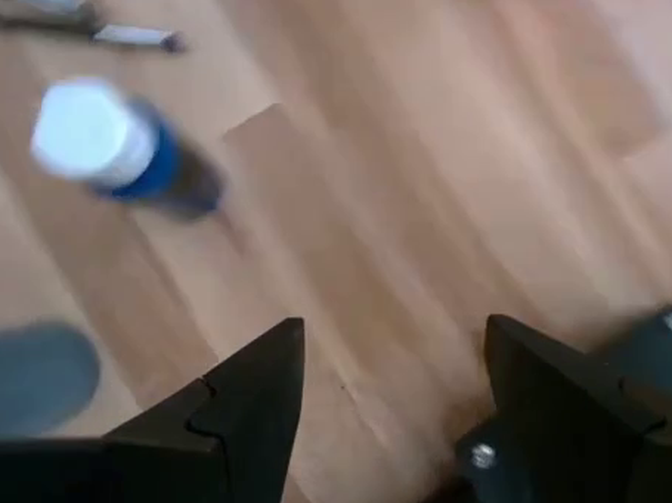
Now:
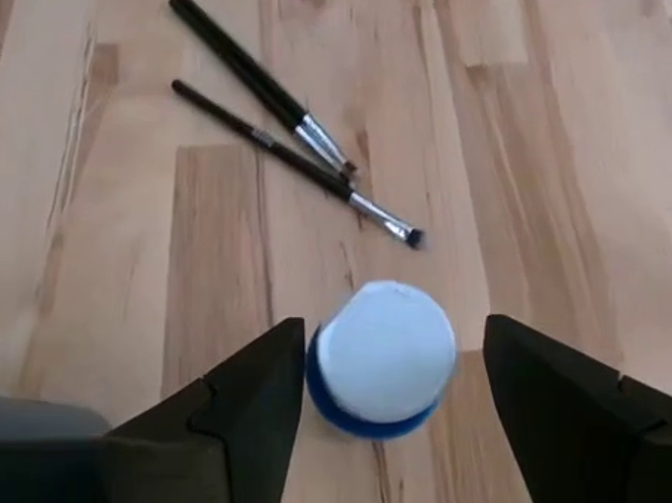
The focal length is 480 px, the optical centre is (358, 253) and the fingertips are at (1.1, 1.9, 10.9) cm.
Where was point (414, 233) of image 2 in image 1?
[171, 38]
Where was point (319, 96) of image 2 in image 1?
out of view
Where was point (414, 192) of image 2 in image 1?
out of view
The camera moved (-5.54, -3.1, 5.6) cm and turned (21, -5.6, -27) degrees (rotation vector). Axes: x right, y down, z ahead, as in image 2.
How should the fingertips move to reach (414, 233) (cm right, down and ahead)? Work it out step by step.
In image 1: (171, 38)
Lens distortion: small
Without the rotation = (171, 38) rotated by (-21, 5.6, 27) degrees = (303, 182)
Disparity in x = 303 - 414 = -111 px
Pixels from centre = 303 - 358 = -55 px
Depth = (focal length · move right - pixels from centre · move ahead) / disparity = (480 · (-5.54) - (-55) · 5.6) / (-111) = (-2659.2 - (-308)) / (-111) = -2351.2 / (-111) = 21.2 cm
Right of the camera = (x - centre x) · depth / focal length = (414 - 358) · 21.2 / 480 = 2.5 cm
Down from the camera = (y - centre y) · depth / focal length = (233 - 253) · 21.2 / 480 = -0.9 cm
From the fingertips = (right, down, depth) - fingertips = (2.5, -0.9, 21.2) - (1.1, 1.9, 10.9) = (1.4, -2.8, 10.3) cm
Between the fingers? no
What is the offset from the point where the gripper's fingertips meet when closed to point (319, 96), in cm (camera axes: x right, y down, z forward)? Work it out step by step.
In image 1: out of view, so can't triangulate
Estimated depth ≈ 23.4 cm
Right of the camera = (x - centre x) · depth / focal length = (319 - 358) · 23.4 / 480 = -1.9 cm
Down from the camera = (y - centre y) · depth / focal length = (96 - 253) · 23.4 / 480 = -7.7 cm
From the fingertips = (right, down, depth) - fingertips = (-1.9, -7.7, 23.4) - (1.1, 1.9, 10.9) = (-3.0, -9.6, 12.5) cm
Between the fingers? no
